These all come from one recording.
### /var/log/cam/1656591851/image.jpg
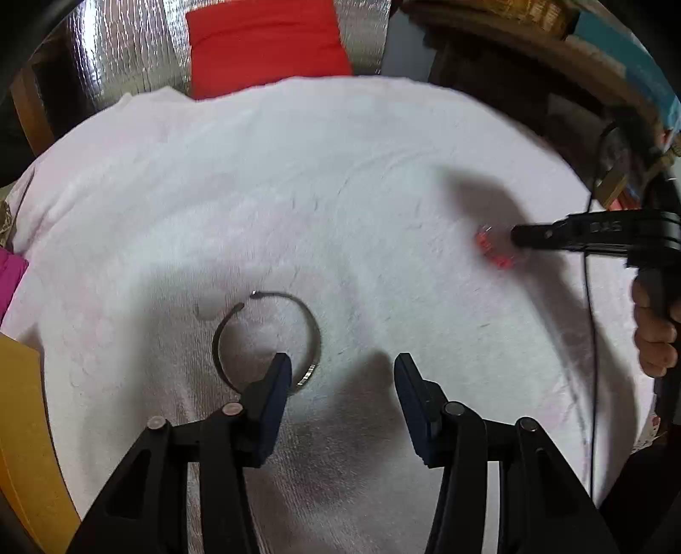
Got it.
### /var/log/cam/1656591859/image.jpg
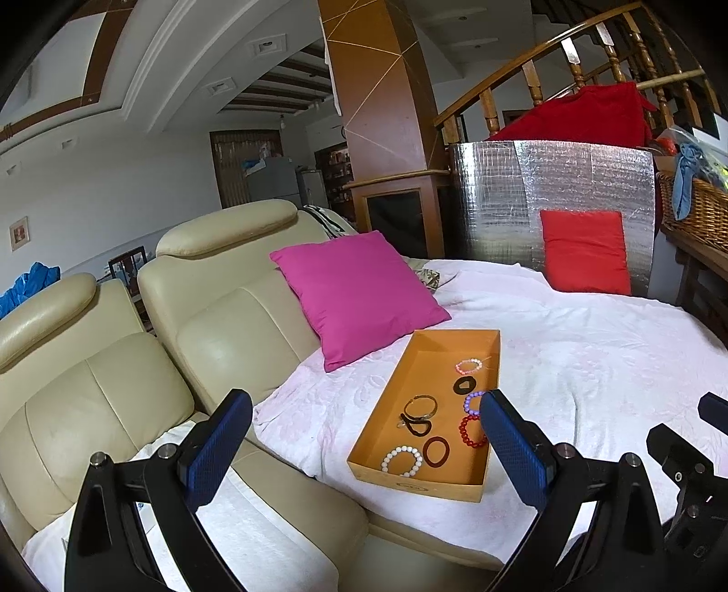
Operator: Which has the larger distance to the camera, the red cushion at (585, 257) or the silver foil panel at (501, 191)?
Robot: the silver foil panel
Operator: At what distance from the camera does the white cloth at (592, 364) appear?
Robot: 44.8 centimetres
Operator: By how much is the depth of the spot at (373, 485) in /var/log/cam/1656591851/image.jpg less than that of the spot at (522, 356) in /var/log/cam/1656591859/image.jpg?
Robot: 44.9 centimetres
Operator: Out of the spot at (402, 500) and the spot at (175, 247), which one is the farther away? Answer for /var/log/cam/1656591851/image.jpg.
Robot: the spot at (175, 247)
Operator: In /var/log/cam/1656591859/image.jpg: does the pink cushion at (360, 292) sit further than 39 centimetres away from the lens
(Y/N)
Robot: Y
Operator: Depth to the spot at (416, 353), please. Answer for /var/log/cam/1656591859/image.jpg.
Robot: 63.8 centimetres
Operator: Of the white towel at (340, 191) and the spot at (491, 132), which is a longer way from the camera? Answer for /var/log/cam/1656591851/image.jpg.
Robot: the spot at (491, 132)
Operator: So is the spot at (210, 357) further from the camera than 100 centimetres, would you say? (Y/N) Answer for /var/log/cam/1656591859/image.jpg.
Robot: N
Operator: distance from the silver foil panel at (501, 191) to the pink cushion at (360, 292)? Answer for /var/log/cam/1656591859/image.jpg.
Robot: 88.9 centimetres
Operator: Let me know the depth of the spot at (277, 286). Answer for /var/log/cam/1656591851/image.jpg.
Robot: 15.2 centimetres
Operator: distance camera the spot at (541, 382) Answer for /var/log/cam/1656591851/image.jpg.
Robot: 12.6 centimetres
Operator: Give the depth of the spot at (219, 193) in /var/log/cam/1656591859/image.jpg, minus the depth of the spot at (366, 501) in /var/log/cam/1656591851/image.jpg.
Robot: 371.5 centimetres
